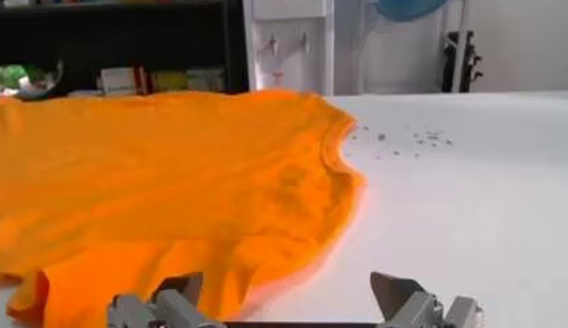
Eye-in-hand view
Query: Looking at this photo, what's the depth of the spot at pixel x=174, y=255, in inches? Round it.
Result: About 12in from the camera.
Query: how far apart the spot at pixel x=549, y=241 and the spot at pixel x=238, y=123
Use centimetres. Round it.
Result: Around 35cm.
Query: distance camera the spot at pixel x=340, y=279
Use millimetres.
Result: Somewhere near 285mm.
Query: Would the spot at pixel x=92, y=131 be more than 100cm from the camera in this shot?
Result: No.
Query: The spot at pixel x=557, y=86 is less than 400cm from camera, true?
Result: Yes.
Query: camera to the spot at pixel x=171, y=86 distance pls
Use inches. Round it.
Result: About 73in from the camera.
